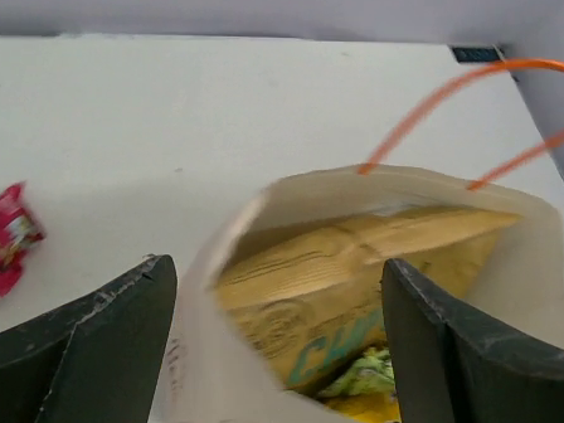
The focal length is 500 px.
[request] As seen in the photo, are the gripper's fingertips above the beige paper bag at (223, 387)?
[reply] yes
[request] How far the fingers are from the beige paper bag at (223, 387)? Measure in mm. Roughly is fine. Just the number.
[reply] 104
